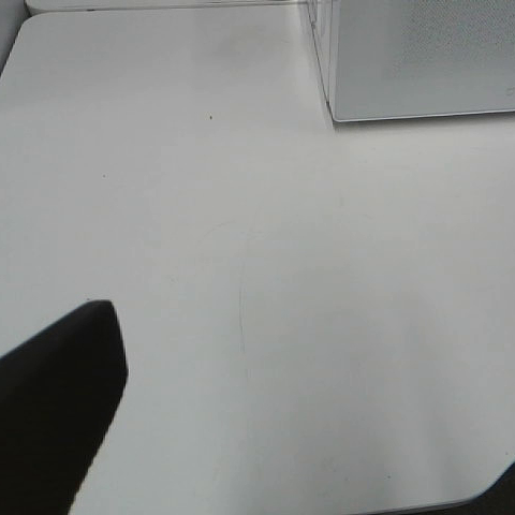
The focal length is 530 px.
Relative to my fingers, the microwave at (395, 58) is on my right.
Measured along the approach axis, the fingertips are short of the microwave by 40.4 centimeters.
